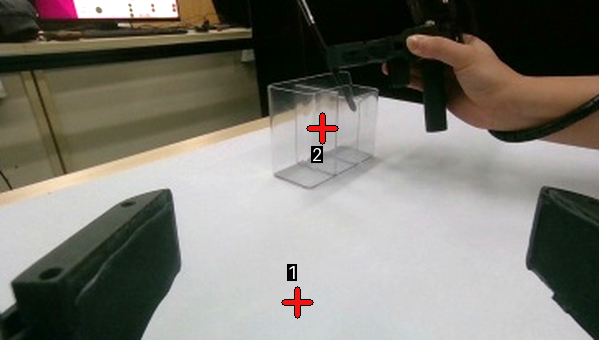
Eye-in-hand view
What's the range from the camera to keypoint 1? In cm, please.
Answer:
23.5 centimetres
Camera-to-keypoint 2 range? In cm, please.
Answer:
36.7 centimetres
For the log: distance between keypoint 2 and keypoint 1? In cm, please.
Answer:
18.6 centimetres
